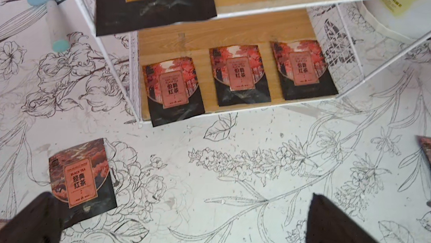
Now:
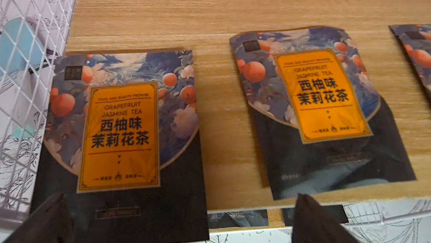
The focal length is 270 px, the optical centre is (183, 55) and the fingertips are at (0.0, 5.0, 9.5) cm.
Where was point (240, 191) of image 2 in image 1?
out of view
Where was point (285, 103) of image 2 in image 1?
out of view
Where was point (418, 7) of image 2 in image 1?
out of view
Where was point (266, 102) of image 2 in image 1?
out of view
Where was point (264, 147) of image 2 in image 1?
out of view
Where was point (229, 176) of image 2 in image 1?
out of view
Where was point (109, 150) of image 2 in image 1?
out of view
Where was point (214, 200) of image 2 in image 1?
[220, 1]
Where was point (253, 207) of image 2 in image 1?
[247, 3]
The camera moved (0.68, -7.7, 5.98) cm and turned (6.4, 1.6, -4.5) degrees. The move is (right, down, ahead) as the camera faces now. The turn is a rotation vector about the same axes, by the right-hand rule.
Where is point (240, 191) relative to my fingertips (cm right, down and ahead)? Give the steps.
In image 1: out of view, so can't triangulate
Depth by eye ≈ 13.2 cm
Right of the camera ≈ 2.8 cm
Down from the camera ≈ 6.2 cm
From the fingertips = (right, down, depth) - fingertips = (2.8, 6.2, 13.2) - (0.0, 5.0, 9.5) = (2.8, 1.2, 3.7) cm
Between the fingers? no
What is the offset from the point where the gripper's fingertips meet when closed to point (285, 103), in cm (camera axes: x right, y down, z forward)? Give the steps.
In image 1: out of view, so can't triangulate
Depth by eye ≈ 15.1 cm
Right of the camera ≈ 5.7 cm
Down from the camera ≈ 2.5 cm
From the fingertips = (right, down, depth) - fingertips = (5.7, 2.5, 15.1) - (0.0, 5.0, 9.5) = (5.7, -2.5, 5.6) cm
Between the fingers? no
